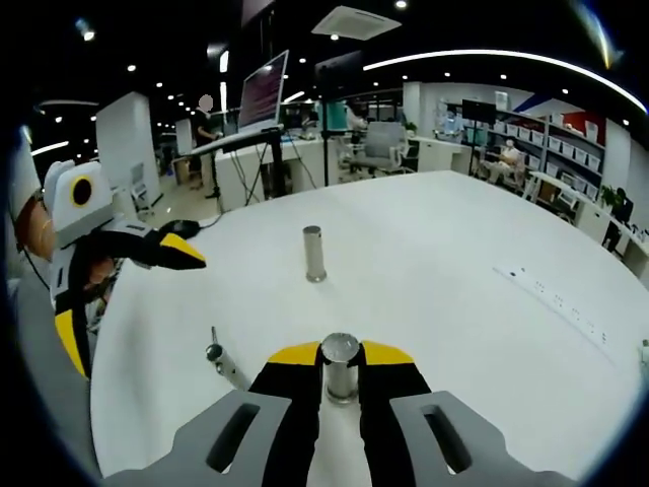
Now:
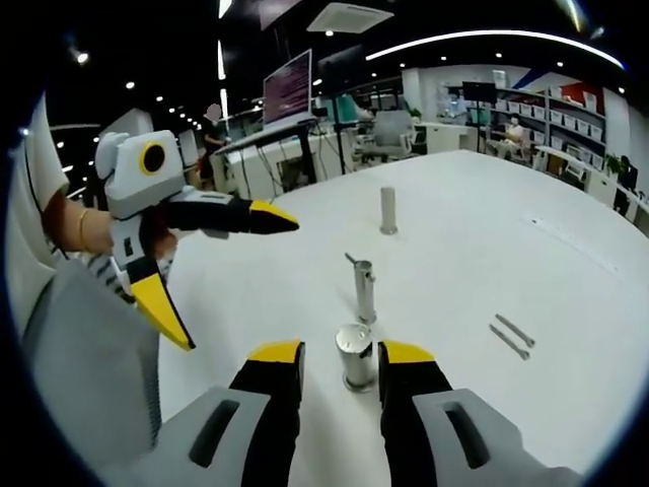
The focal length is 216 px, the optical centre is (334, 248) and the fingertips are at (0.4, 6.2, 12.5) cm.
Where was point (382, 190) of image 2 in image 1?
[306, 232]
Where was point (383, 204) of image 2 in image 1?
[308, 249]
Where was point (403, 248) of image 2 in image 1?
[335, 295]
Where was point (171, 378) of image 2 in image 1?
[106, 410]
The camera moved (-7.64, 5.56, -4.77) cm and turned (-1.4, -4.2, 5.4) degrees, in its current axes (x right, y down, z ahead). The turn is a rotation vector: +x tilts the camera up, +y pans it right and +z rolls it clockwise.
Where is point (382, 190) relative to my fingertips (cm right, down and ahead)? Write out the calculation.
Same point in image 1: (306, 232)
Lens distortion: small
Corrected for the turn = (306, 232) rotated by (1.4, 4.2, -5.4) degrees = (320, 229)
Disparity in x = 320 − 382 = -62 px
Pixels from centre = 320 − 334 = -14 px
Depth = (focal length × move right − pixels from centre × move ahead) / disparity = (216 × (-7.64) − (-14) × (-4.77)) / (-62) = (-1650.24 − 66.78) / (-62) = -1717.02 / (-62) = 27.7 cm
Right of the camera ≈ 6.4 cm
Down from the camera ≈ -7.8 cm
From the fingertips = (right, down, depth) − fingertips = (6.4, -7.8, 27.7) − (0.4, 6.2, 12.5) = (6.0, -14.0, 15.2) cm
Between the fingers? no
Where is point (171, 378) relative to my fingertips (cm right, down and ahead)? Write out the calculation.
Same point in image 1: (106, 410)
Lens distortion: too large to triangulate
Depth ≈ 13.7 cm
Right of the camera ≈ -16.2 cm
Down from the camera ≈ 13.0 cm
From the fingertips = (right, down, depth) − fingertips = (-16.2, 13.0, 13.7) − (0.4, 6.2, 12.5) = (-16.6, 6.8, 1.2) cm
Between the fingers? no
